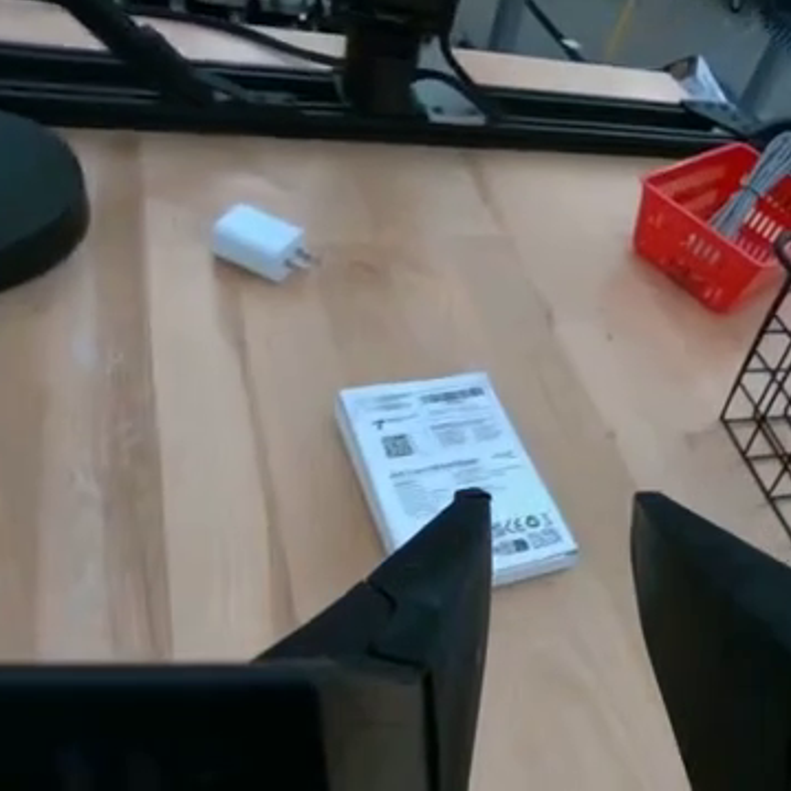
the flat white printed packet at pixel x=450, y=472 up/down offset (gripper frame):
down by 0.099 m
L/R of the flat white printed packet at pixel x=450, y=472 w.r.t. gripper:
left
